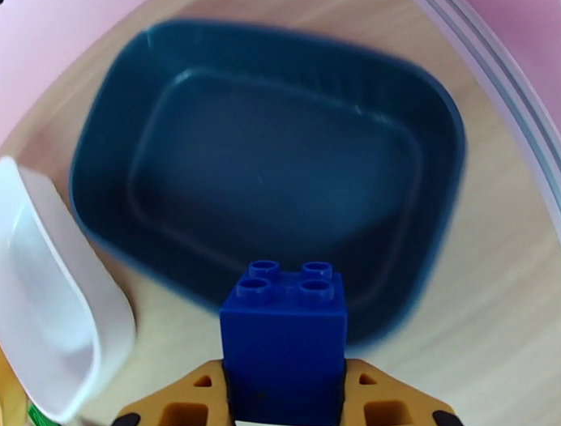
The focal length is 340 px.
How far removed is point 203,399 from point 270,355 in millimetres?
20

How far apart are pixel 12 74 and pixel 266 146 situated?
327 millimetres

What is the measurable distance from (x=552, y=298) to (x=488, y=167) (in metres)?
0.113

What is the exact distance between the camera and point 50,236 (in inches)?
8.49

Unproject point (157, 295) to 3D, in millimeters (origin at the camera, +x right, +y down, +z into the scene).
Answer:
(-99, 66, 257)

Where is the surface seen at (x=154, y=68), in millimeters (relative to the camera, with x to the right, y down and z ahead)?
(-100, -114, 238)

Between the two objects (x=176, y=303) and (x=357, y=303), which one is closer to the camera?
(x=357, y=303)

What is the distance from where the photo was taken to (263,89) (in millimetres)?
245

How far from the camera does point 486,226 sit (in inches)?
7.98

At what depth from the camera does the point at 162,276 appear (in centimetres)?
18.4

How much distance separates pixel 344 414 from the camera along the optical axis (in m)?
0.064

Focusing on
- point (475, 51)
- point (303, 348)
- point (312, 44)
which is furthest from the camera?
point (475, 51)

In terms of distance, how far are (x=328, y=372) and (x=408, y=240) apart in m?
0.144

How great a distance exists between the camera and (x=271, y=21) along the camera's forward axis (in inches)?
10.02

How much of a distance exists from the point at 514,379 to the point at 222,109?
1.012 feet

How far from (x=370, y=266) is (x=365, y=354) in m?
0.062

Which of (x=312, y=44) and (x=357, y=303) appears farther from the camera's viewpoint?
(x=357, y=303)

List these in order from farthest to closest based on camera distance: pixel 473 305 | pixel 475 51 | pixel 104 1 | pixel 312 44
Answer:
pixel 104 1, pixel 475 51, pixel 473 305, pixel 312 44

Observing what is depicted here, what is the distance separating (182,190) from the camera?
25.4cm

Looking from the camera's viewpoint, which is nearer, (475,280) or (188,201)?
(475,280)

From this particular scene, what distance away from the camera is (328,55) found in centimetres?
18.4

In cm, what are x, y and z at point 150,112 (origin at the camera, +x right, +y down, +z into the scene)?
(-10.8, -8.4, 26.1)

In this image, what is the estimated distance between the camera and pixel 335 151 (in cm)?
22.9
